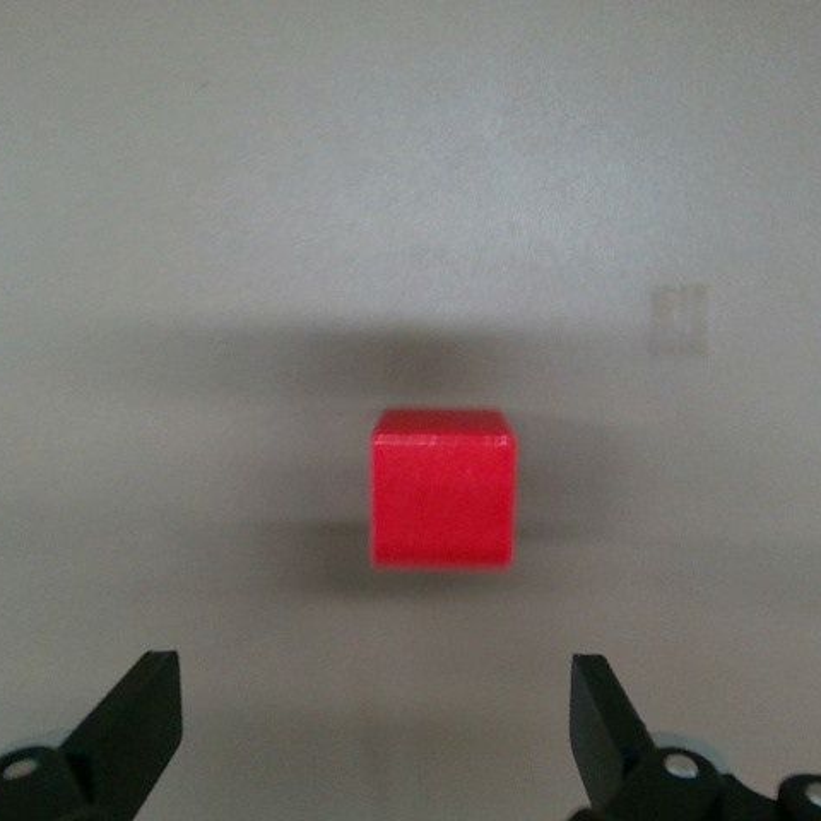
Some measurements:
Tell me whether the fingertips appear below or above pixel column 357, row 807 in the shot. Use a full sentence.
In the shot, the fingertips are above pixel column 357, row 807.

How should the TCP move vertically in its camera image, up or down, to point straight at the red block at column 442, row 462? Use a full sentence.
For the fingers to point right at the red block at column 442, row 462, the wrist-cam view says move up.

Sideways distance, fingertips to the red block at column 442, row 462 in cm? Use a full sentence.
For the fingers to line up with the red block at column 442, row 462, the hand should shift 1.8 centimeters to the right.

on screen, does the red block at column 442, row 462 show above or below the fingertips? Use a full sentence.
The red block at column 442, row 462 appears above the fingertips in the shot.

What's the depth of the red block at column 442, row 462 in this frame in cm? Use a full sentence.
The camera sees the red block at column 442, row 462 at a depth of 21.7 centimeters.

